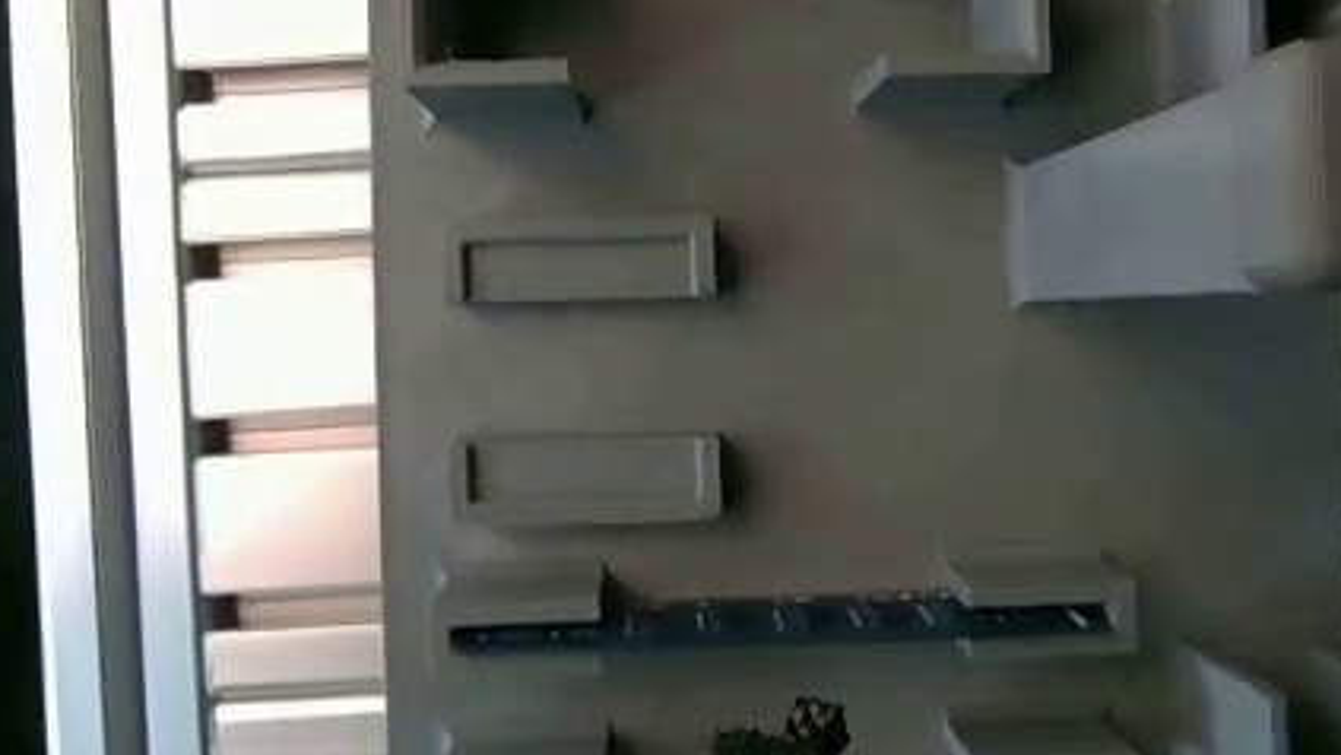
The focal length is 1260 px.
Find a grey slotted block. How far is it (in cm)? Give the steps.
Position in the image: (1276, 182)
Opposite edges: (1257, 60), (1267, 288)
Size in pixels = sqrt((1267 - 1257)^2 + (288 - 60)^2) = 228 px
True size: about 2.8 cm
Distance from the camera = focal length * true size / size in pixels = 1260 * 2.8 / 228 = 15.5 cm
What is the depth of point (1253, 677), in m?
0.254
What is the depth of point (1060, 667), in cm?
28.1
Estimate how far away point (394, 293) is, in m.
0.278
